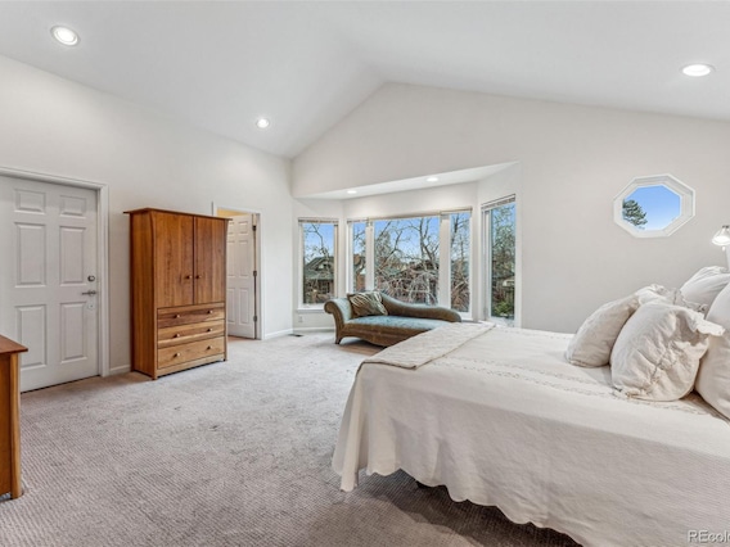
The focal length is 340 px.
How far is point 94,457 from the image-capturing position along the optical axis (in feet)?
6.76

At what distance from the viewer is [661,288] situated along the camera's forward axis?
208 cm

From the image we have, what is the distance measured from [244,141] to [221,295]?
7.69 ft

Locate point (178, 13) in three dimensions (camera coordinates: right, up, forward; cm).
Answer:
(-162, 225, 290)

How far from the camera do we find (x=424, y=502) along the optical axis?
1.68 m

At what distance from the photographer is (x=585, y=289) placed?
11.3 feet

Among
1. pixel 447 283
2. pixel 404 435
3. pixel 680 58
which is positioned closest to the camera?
pixel 404 435

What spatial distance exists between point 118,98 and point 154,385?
3090mm

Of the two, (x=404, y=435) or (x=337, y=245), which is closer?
(x=404, y=435)

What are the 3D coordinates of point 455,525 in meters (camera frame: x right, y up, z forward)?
(0.40, -1.13, 1.53)

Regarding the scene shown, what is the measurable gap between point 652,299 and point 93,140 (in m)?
4.86

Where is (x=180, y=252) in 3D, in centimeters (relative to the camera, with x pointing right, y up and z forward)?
(-204, 24, 371)

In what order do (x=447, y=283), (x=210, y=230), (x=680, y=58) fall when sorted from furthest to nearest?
(x=447, y=283)
(x=210, y=230)
(x=680, y=58)

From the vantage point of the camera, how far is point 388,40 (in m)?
3.27

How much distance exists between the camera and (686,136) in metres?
2.99

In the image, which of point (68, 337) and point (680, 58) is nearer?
point (680, 58)

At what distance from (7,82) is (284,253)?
355 cm

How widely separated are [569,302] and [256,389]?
3259 millimetres

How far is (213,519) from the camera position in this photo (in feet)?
5.14

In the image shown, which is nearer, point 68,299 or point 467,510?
point 467,510

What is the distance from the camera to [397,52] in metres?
3.48

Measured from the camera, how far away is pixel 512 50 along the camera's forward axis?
271 cm

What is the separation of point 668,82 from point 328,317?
16.3 ft
